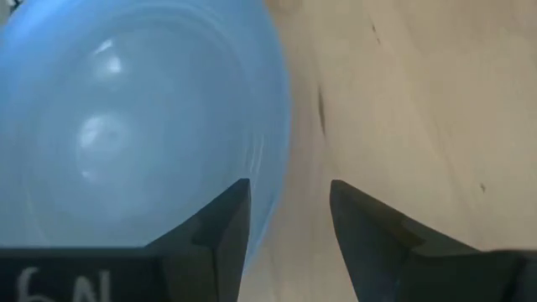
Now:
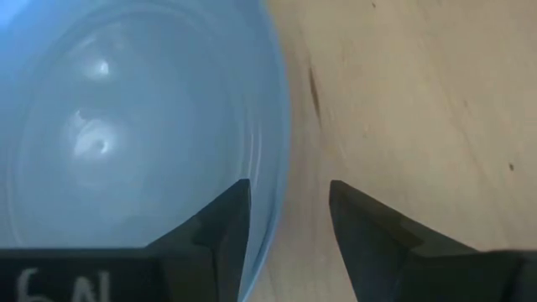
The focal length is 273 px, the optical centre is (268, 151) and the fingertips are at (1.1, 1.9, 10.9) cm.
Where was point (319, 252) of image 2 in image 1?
[316, 252]
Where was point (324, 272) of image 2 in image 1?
[321, 271]
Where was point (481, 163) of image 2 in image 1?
[458, 182]
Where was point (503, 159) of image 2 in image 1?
[476, 181]
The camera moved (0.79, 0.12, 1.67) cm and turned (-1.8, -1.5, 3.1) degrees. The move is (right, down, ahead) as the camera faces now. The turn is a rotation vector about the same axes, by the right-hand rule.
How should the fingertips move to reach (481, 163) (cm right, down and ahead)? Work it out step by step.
Match in image 1: (458, 182)
Lens distortion: small
With the camera's turn undone = (458, 182) rotated by (1.8, 1.5, -3.1) degrees = (470, 163)
Disparity in x = 470 - 481 = -11 px
Pixels from centre = 470 - 268 = 202 px
Depth = (focal length * move right - pixels from centre * move ahead) / disparity = (273 * 0.79 - 202 * 1.67) / (-11) = (215.67 - 337.34) / (-11) = -121.67 / (-11) = 11.1 cm
Right of the camera = (x - centre x) * depth / focal length = (481 - 268) * 11.1 / 273 = 8.7 cm
Down from the camera = (y - centre y) * depth / focal length = (163 - 151) * 11.1 / 273 = 0.5 cm
Offset = (right, down, depth) - fingertips = (8.7, 0.5, 11.1) - (1.1, 1.9, 10.9) = (7.6, -1.4, 0.2) cm
Would closing now pinch that exact spot? no
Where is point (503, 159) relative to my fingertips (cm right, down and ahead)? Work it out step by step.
Match in image 1: (476, 181)
Lens distortion: small
With the camera's turn undone = (476, 181) rotated by (1.8, 1.5, -3.1) degrees = (488, 161)
Disparity in x = 488 - 503 = -15 px
Pixels from centre = 488 - 268 = 220 px
Depth = (focal length * move right - pixels from centre * move ahead) / disparity = (273 * 0.79 - 220 * 1.67) / (-15) = (215.67 - 367.4) / (-15) = -151.73 / (-15) = 10.1 cm
Right of the camera = (x - centre x) * depth / focal length = (503 - 268) * 10.1 / 273 = 8.7 cm
Down from the camera = (y - centre y) * depth / focal length = (159 - 151) * 10.1 / 273 = 0.3 cm
Offset = (right, down, depth) - fingertips = (8.7, 0.3, 10.1) - (1.1, 1.9, 10.9) = (7.6, -1.6, -0.8) cm
Would closing now pinch that exact spot? no
